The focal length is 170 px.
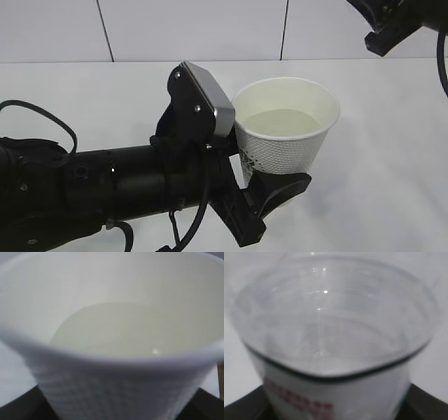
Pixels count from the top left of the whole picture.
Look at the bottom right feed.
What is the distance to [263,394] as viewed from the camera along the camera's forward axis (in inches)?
2.97

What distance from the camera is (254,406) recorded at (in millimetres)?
66

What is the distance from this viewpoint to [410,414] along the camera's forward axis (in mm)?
63

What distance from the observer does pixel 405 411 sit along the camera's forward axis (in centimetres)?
6.8

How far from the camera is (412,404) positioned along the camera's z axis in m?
0.068

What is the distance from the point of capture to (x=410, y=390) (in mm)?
80

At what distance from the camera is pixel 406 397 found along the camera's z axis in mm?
73

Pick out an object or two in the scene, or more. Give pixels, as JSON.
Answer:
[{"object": "red-and-white label", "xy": [301, 402]}, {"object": "bottle", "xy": [336, 322]}]
